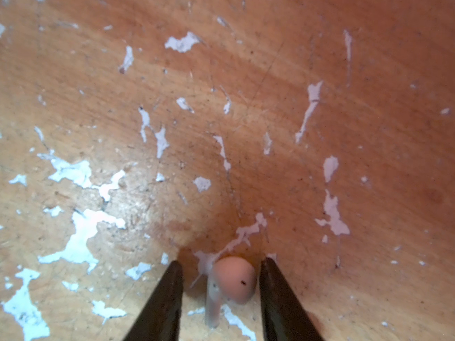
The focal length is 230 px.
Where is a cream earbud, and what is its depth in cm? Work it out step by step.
Pixel: (232, 278)
Edge pixels: (207, 291), (253, 294)
Span in pixels = sqrt((253 - 207)**2 + (294 - 291)**2) = 46 px
Physical span ~ 1.9 cm
Depth = focal length * physical span / span in pixels = 230 * 1.9 / 46 = 9.5 cm
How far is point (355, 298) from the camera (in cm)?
10.3
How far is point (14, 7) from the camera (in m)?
0.08
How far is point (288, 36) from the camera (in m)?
0.09
